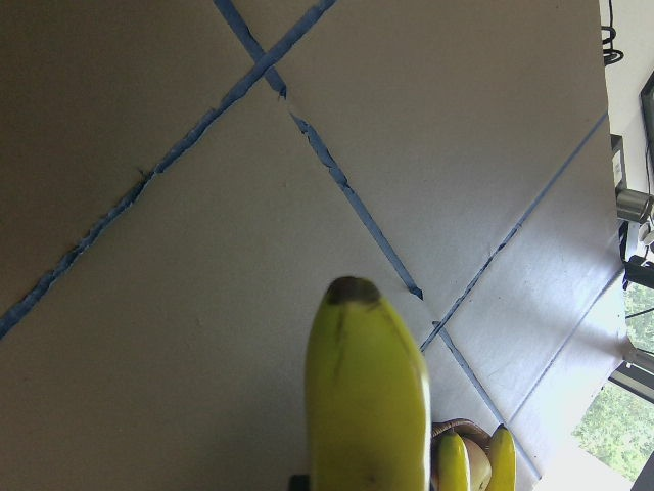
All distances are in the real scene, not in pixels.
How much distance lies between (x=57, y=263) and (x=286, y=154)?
171mm

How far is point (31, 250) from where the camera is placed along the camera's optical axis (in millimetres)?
274

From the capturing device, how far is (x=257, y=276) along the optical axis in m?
0.384

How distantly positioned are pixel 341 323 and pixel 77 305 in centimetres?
21.7

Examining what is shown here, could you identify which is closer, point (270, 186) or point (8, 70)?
point (8, 70)

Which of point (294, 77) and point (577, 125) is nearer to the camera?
point (294, 77)

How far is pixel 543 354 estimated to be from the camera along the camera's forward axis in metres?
0.848

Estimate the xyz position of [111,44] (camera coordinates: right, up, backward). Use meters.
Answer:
(-0.120, 0.113, -0.263)

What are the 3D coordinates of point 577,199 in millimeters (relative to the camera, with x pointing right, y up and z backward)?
(375, 72, -710)

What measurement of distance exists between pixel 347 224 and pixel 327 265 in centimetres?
4.1

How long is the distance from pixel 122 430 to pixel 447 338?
400 mm

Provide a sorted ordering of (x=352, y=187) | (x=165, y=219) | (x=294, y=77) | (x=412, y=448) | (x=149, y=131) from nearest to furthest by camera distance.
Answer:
(x=412, y=448), (x=149, y=131), (x=165, y=219), (x=294, y=77), (x=352, y=187)

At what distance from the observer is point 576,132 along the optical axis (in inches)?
25.07

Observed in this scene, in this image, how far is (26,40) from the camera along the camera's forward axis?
9.41 inches

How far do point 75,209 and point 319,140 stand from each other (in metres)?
0.182

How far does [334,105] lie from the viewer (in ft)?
1.224

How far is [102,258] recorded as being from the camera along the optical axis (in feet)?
0.991

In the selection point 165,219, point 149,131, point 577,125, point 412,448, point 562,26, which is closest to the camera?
point 412,448

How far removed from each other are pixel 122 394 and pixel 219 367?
7.7cm

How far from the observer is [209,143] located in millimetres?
319

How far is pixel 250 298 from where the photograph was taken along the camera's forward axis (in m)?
0.388

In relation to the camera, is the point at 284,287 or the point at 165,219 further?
the point at 284,287

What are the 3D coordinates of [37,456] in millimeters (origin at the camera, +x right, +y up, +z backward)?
(-197, -142, -321)
